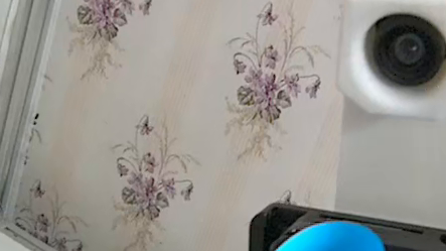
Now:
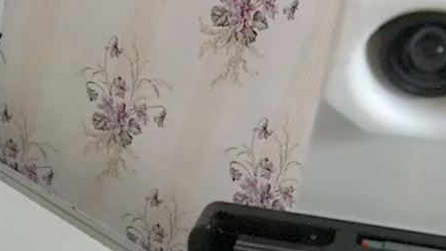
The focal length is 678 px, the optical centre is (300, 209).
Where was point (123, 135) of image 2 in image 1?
[151, 208]
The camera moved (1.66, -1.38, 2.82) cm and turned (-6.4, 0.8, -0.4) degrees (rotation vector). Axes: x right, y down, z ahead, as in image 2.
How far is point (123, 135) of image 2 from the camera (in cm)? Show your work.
Match in image 1: (151, 208)
Lens distortion: small, but non-square pixels can throw off triangulation
Depth ≈ 88.4 cm
